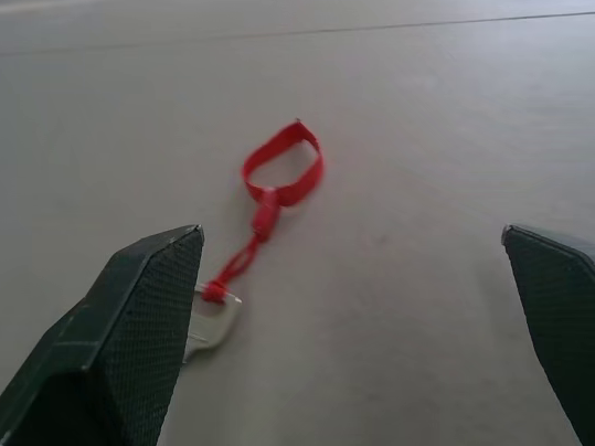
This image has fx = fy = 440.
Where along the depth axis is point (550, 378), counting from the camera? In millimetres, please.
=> 80 millimetres
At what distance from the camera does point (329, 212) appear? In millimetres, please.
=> 148 millimetres
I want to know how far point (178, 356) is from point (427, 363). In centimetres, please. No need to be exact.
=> 6 centimetres
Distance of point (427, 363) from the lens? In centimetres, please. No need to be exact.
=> 11 centimetres
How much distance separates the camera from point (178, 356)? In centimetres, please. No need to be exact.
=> 9 centimetres
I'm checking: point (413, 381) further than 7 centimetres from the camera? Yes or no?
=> yes
